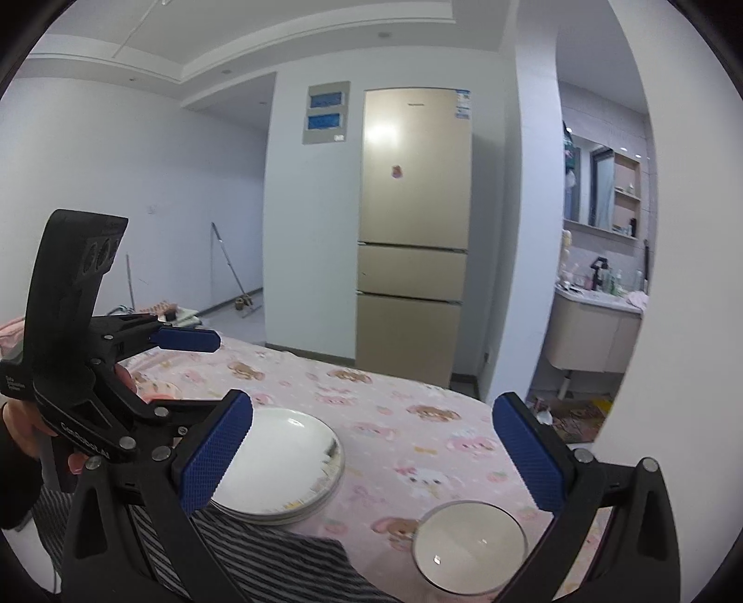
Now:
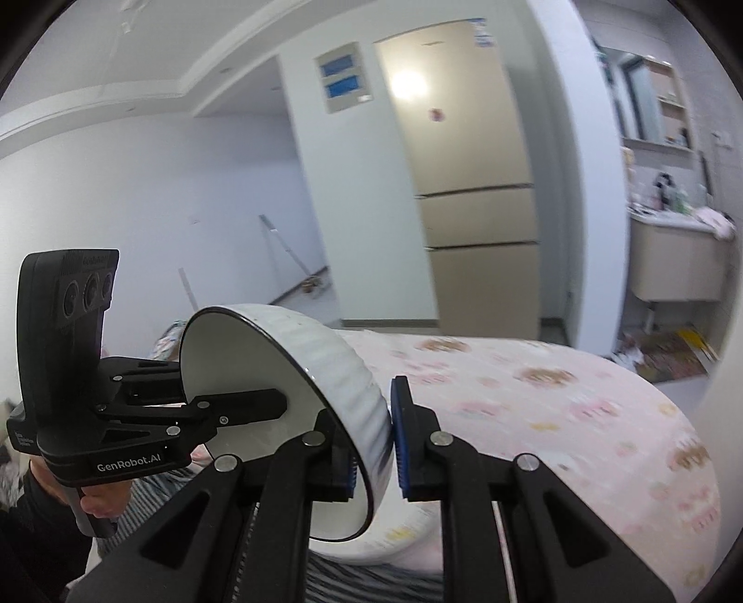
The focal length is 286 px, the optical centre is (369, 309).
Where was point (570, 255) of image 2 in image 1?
[492, 320]
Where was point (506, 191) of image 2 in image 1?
[441, 253]
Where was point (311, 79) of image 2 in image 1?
[299, 106]
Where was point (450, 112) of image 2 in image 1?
[411, 172]
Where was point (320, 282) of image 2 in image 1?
[251, 302]
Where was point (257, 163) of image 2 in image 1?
[223, 170]
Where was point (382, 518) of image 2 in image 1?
[281, 494]
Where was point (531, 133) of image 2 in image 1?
[481, 203]
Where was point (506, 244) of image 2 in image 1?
[431, 301]
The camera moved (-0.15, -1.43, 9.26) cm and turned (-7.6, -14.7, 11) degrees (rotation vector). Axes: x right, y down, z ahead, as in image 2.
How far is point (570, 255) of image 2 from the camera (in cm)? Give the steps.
Same point in image 1: (492, 320)
Lens distortion: too large to triangulate
Depth ≈ 134.5 cm
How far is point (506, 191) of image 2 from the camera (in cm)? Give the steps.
Same point in image 1: (441, 253)
Lens distortion: too large to triangulate
Depth ≈ 102.8 cm
